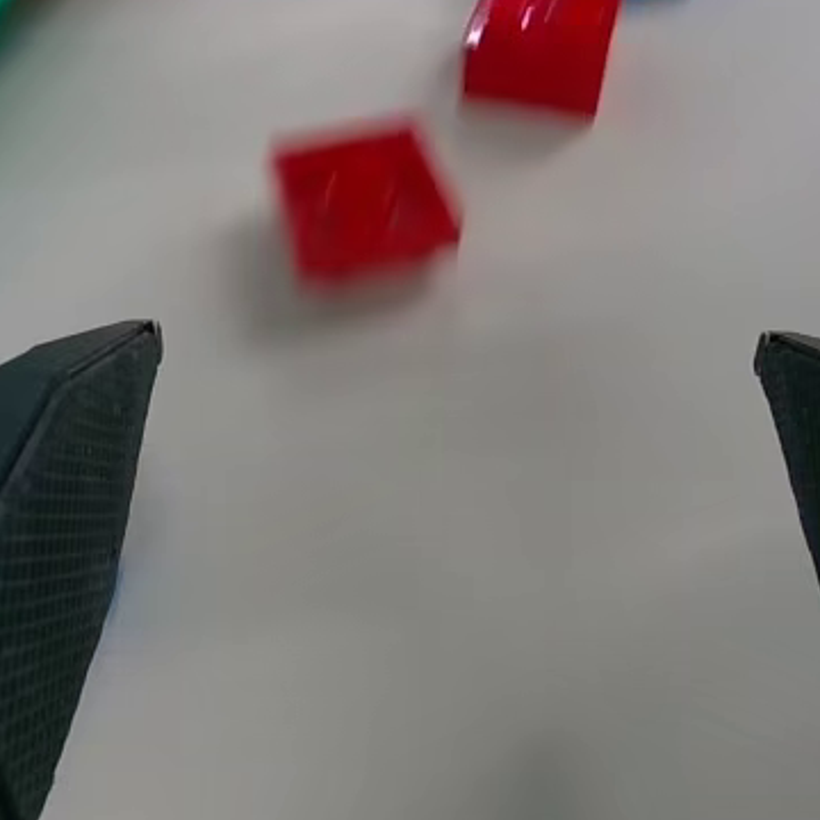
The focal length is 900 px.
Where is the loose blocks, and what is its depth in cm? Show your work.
Location: (365, 201)
Opposite edges: (280, 221), (448, 187)
Size in pixels = sqrt((448 - 280)**2 + (221 - 187)**2) = 171 px
Physical size ~ 3.3 cm
Distance from the camera = focal length * physical size / size in pixels = 900 * 3.3 / 171 = 17.4 cm
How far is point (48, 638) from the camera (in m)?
0.070
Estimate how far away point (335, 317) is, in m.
0.173
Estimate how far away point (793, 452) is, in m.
0.094
